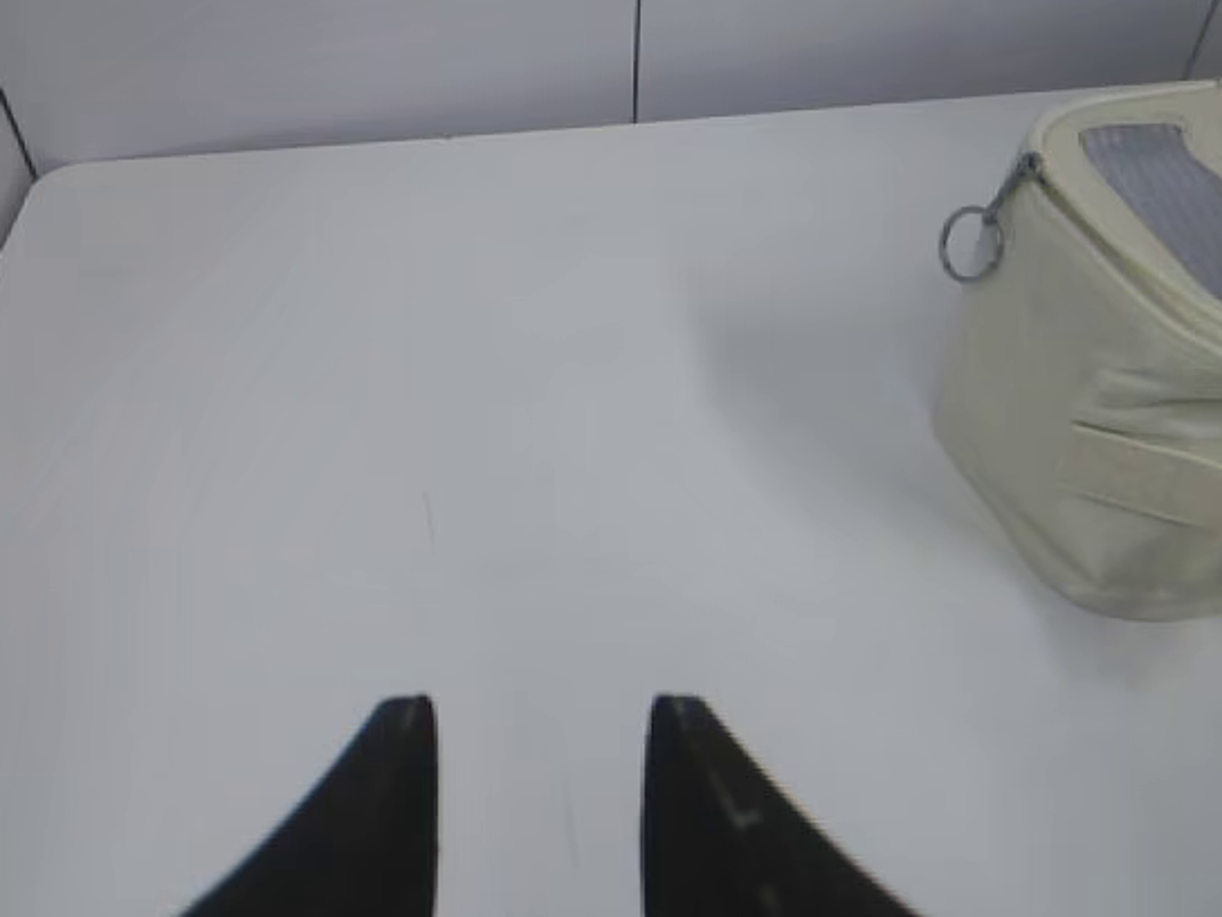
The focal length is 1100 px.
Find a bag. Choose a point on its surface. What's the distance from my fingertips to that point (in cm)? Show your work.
Where the fingertips would meet: pixel (537, 800), depth ~ 12.0 cm
Bag: pixel (1083, 410), depth ~ 37.6 cm
Forward = object depth - fingertip depth = 37.6 - 12.0 = 25.6 cm
Right of the fingertips ~ 19.0 cm
Down from the fingertips ~ -5.7 cm
Distance = sqrt(forward**2 + right**2 + down**2) = sqrt(25.6**2 + 19.0**2 + (-5.7)**2) = 32.4 cm
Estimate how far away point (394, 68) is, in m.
0.68
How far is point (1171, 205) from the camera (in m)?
0.36
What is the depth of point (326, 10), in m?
0.65
